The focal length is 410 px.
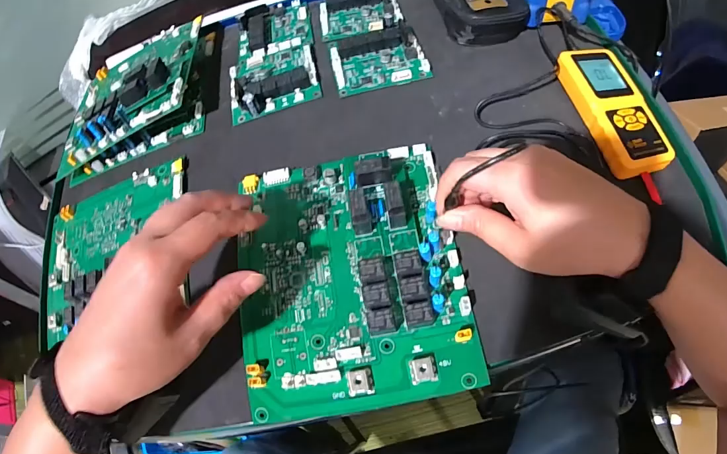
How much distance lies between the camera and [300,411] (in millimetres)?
265

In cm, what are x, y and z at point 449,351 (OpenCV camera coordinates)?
(5.8, 8.8, 27.0)

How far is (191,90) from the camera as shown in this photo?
413mm

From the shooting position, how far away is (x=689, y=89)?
1.441 feet

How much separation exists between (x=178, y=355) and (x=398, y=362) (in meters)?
0.150

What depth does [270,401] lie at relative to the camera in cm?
27.0

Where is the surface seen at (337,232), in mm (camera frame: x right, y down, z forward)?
(-21, 4, 321)

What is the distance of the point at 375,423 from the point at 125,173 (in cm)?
90.4

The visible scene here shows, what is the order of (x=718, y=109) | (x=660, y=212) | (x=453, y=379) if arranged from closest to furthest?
(x=453, y=379), (x=660, y=212), (x=718, y=109)

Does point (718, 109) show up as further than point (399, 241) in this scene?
Yes

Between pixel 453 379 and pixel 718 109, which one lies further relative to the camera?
pixel 718 109

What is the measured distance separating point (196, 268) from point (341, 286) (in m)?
0.131

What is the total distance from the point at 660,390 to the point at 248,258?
2.179 ft

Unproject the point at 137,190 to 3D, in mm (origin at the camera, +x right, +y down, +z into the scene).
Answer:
(-236, -38, 371)

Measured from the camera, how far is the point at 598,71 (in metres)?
0.331

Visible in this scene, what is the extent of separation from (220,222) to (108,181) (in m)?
0.272

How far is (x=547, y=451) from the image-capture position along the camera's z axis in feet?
1.590

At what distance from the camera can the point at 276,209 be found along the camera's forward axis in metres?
0.337

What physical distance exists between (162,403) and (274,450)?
0.470m

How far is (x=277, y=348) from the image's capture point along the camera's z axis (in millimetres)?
287

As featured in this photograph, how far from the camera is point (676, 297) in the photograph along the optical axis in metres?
0.181

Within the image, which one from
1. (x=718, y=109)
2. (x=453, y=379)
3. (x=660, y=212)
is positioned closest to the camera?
(x=453, y=379)
